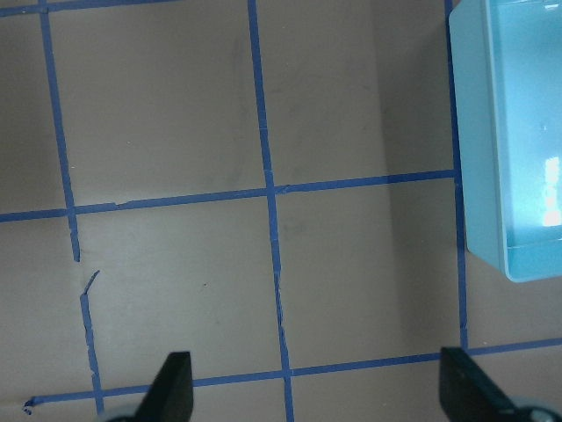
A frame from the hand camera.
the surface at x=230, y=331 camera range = 53 centimetres.
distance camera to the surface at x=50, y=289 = 51 centimetres.
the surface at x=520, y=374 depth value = 55 centimetres.
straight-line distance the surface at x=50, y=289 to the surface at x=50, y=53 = 29 centimetres.
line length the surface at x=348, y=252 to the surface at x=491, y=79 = 25 centimetres.
